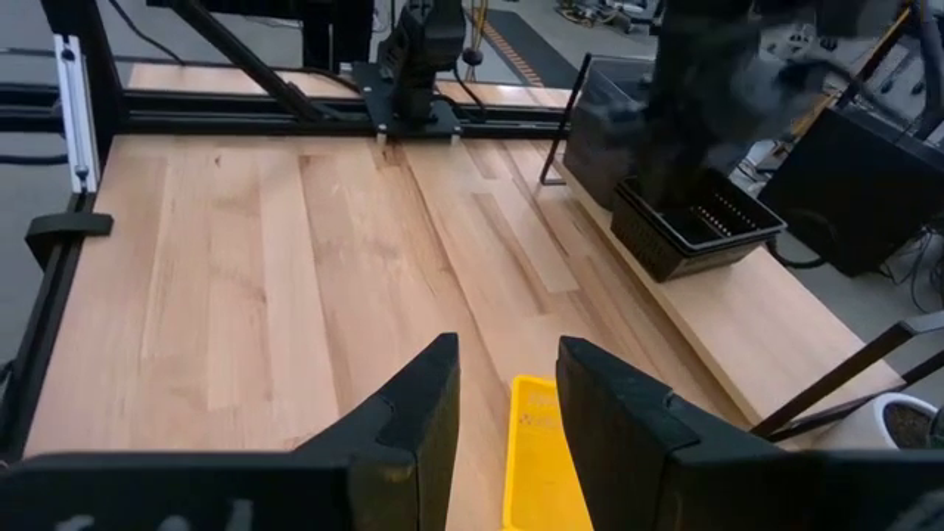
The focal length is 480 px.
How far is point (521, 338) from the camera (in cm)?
46.6
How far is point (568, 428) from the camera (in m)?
0.10
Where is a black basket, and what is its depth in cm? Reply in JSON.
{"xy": [686, 241], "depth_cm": 46.9}
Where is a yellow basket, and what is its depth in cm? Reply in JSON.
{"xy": [546, 508], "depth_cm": 34.9}
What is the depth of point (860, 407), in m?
0.41
